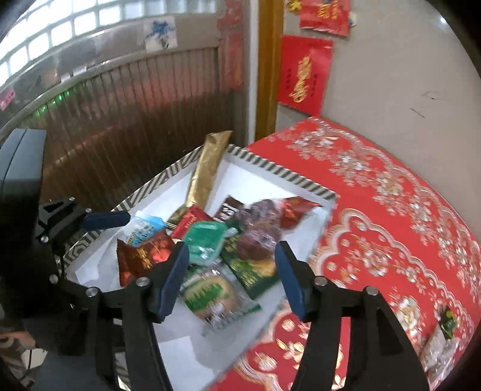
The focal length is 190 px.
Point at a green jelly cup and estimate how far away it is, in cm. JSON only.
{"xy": [206, 239], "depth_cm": 18.3}
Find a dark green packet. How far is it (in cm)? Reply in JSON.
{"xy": [249, 272], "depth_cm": 18.1}
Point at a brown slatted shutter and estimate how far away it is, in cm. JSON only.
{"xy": [126, 120], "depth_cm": 35.6}
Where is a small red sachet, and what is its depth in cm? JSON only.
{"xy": [189, 221], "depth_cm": 21.3}
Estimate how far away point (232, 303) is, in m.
0.155
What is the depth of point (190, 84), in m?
0.411
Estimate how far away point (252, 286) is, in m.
0.173
